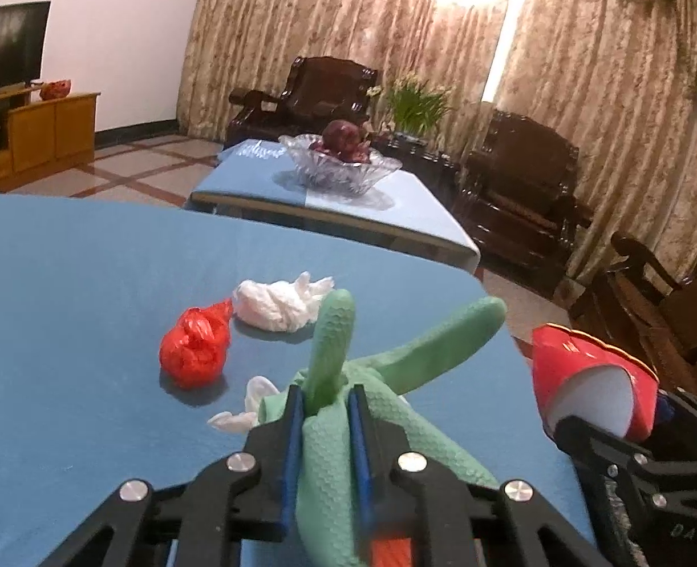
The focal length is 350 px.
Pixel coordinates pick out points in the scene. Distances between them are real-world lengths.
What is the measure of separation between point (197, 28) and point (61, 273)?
3.924 meters

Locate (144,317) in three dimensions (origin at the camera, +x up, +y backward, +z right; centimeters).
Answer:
(-2.9, -29.2, -19.4)

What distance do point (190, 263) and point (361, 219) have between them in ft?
1.128

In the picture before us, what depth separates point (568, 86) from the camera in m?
1.982

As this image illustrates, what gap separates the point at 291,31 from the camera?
8.383ft

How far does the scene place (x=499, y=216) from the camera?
1882 mm

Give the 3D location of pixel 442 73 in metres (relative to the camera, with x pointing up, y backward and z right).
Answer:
(1.637, -2.308, 0.744)

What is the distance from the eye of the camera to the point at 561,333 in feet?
0.569

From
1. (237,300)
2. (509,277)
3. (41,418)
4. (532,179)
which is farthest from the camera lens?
(532,179)

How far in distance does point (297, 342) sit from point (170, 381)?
0.122 meters

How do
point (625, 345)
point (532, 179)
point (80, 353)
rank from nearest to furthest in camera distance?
point (80, 353) < point (625, 345) < point (532, 179)

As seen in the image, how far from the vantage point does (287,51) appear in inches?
104.42

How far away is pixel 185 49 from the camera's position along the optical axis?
2928mm

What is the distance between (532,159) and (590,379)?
2.578 meters

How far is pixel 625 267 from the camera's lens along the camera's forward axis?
4.908 feet

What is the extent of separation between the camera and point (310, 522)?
0.077 meters

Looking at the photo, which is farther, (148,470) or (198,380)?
(198,380)

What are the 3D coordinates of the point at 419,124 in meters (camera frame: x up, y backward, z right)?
(1.020, -2.062, 0.463)

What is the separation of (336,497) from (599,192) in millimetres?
2994

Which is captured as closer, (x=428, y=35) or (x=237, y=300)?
(x=237, y=300)

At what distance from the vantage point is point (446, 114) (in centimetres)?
244.2

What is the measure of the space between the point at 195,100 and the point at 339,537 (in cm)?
406.6

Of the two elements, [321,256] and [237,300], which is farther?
[321,256]
